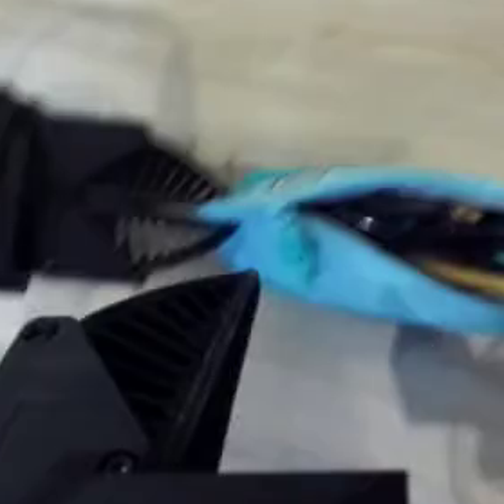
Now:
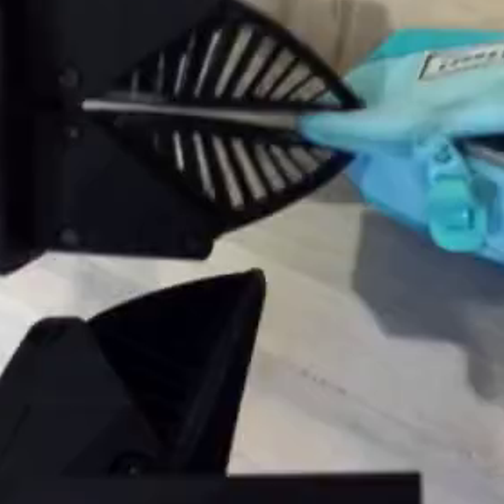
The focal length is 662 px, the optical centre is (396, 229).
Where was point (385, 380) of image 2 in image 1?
[256, 413]
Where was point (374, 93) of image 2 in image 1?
[245, 194]
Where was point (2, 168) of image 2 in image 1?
[31, 220]
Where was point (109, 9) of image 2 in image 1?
[97, 144]
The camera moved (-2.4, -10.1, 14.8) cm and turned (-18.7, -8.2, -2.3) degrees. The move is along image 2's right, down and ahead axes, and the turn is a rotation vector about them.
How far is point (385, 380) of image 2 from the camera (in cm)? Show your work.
In image 1: (256, 413)
Lens distortion: small
Without the rotation = (256, 413) rotated by (18.7, 8.2, 2.3) degrees = (354, 187)
Disparity in y = 187 - 380 = -193 px
Pixels from centre = 187 - 229 = -42 px
Depth = (focal length × move down - pixels from centre × move ahead) / disparity = (662 × (-10.1) - (-42) × 14.8) / (-193) = (-6686.2 - (-621.6)) / (-193) = -6064.6 / (-193) = 31.4 cm
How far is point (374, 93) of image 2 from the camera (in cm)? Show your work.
In image 1: (245, 194)
Lens distortion: small
Without the rotation = (245, 194) rotated by (18.7, 8.2, 2.3) degrees = (342, -36)
Disparity in y = -36 - 93 = -129 px
Pixels from centre = -36 - 229 = -265 px
Depth = (focal length × move down - pixels from centre × move ahead) / disparity = (662 × (-10.1) - (-265) × 14.8) / (-129) = (-6686.2 - (-3922)) / (-129) = -2764.2 / (-129) = 21.4 cm
